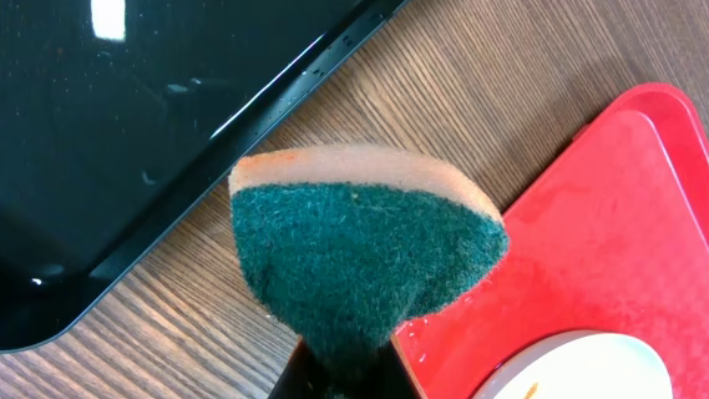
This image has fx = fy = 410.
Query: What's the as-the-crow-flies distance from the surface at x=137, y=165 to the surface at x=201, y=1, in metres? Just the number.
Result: 0.070
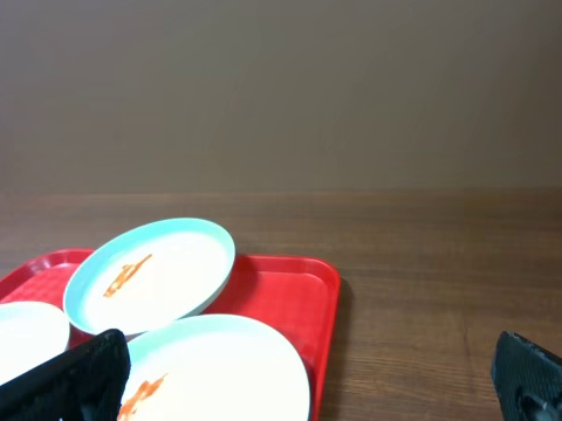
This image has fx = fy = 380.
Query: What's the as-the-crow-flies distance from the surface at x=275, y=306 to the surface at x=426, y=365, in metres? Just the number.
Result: 0.154
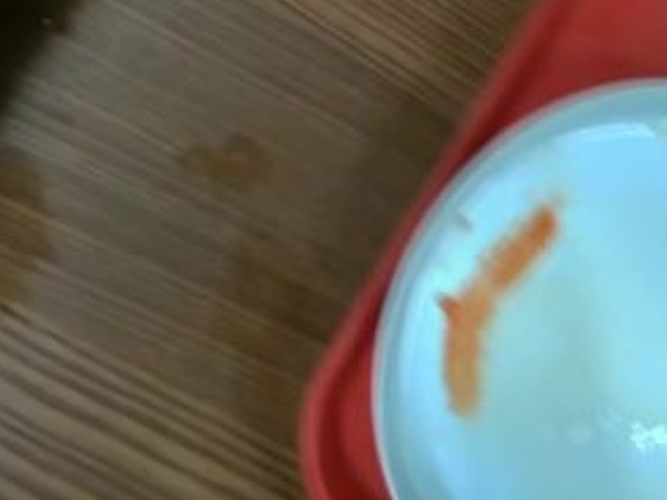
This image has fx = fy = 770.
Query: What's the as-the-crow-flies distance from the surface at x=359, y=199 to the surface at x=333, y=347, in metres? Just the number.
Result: 0.047
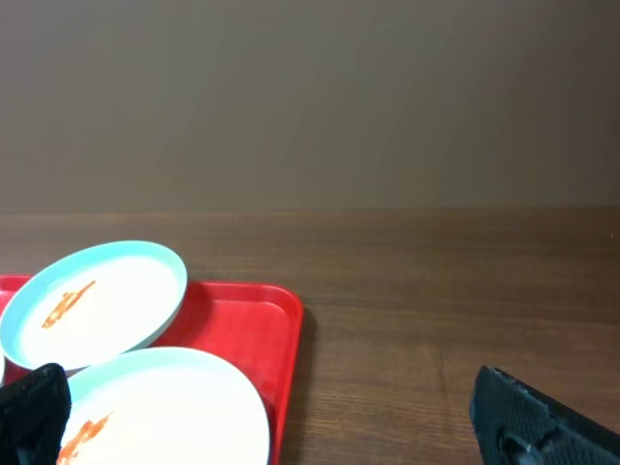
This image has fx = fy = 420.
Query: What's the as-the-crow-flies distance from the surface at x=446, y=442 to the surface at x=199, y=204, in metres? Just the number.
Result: 0.471
